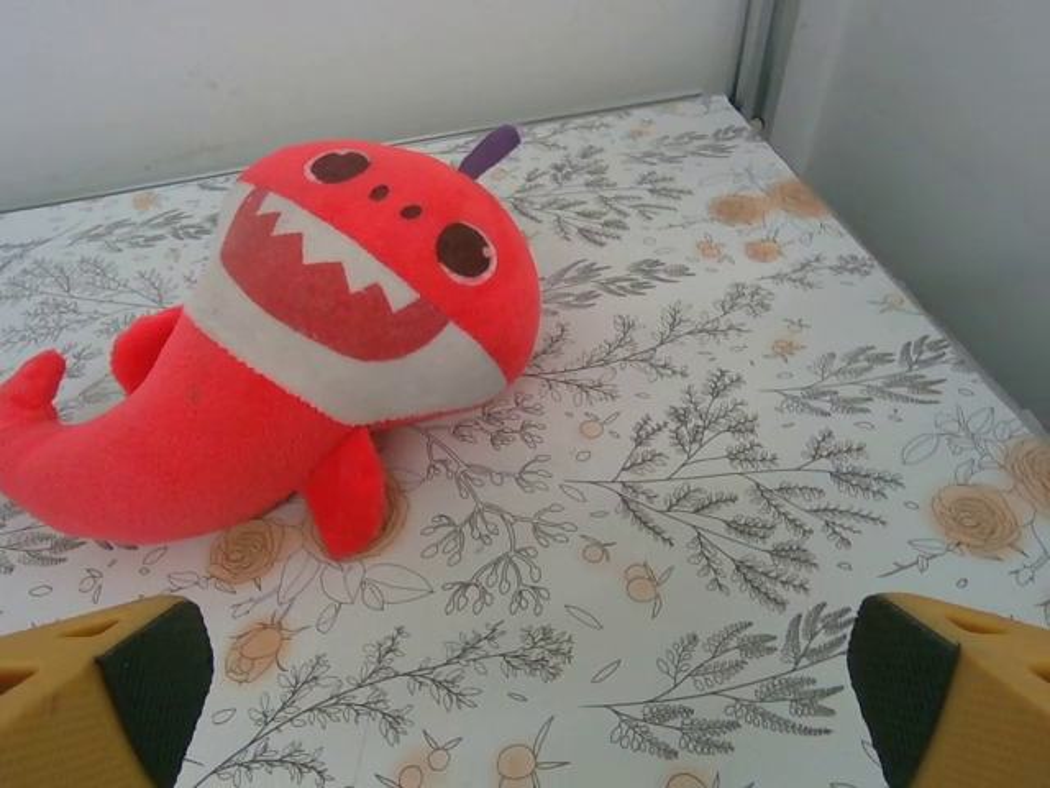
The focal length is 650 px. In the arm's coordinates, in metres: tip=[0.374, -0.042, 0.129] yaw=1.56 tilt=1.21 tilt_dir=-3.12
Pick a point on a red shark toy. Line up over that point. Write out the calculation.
Red shark toy: at (366, 299)
Where the gripper would land: below the image
Offset right in the image ≈ -0.055 m
Offset up in the image ≈ 0.125 m
Image right, in the arm's axes = (cos(yaw), sin(yaw)) = (cos(1.56), sin(1.56)) = (0.011, 1.000)
Image up, in the arm's axes = (-sin(yaw), cos(yaw)) = (-1.000, 0.011)
Move = offset right · image right + offset up · image up = -0.055 · (0.011, 1.000) + 0.125 · (-1.000, 0.011) = (-0.126, -0.054) m
Goal = tip + move = (0.374, -0.042) + (-0.126, -0.054) = (0.248, -0.096) m
Length of the move = √((-0.126)² + (-0.054)²) = 0.137 m
Lined up before the move (within 0.02 m)? 0.137 ≥ 0.02, so no
